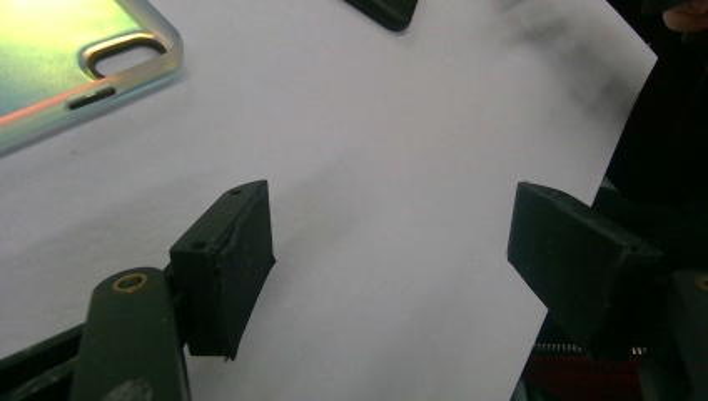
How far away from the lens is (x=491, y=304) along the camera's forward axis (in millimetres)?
178

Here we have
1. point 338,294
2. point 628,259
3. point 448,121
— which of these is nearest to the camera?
point 628,259

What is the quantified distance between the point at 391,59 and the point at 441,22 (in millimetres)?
75

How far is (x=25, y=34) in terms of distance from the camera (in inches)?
5.16

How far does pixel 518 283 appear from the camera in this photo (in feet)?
0.630

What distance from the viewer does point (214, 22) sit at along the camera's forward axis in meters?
0.173

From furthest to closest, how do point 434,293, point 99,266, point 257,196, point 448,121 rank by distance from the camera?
point 448,121, point 434,293, point 99,266, point 257,196

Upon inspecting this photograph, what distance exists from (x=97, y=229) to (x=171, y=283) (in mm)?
70

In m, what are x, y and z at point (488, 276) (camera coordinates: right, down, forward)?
(0.069, 0.039, 0.185)

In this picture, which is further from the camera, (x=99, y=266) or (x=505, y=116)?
(x=505, y=116)

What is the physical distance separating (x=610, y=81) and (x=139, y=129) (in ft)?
1.372

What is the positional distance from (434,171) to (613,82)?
0.960 feet

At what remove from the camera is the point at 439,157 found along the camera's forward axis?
8.05 inches

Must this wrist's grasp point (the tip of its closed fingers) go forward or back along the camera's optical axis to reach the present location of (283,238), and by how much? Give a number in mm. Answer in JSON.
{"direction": "forward", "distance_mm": 33}

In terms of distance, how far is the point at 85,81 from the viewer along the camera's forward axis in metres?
0.134

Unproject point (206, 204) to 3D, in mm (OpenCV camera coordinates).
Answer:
(-56, 1, 137)

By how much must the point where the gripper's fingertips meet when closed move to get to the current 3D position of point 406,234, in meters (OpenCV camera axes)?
(0.015, 0.014, 0.061)

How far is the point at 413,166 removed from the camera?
0.193 metres

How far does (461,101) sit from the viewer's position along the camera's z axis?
9.28 inches

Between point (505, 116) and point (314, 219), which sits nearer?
point (314, 219)

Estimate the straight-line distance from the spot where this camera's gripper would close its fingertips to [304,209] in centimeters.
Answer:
5.3

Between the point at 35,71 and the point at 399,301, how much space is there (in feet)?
0.533

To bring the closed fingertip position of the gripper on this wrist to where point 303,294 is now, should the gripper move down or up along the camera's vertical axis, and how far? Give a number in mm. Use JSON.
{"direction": "down", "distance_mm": 34}

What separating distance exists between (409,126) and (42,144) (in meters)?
0.161

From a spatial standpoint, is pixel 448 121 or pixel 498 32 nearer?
pixel 448 121

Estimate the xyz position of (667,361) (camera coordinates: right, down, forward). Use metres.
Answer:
(0.056, 0.029, 0.065)

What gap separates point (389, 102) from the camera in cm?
20.5
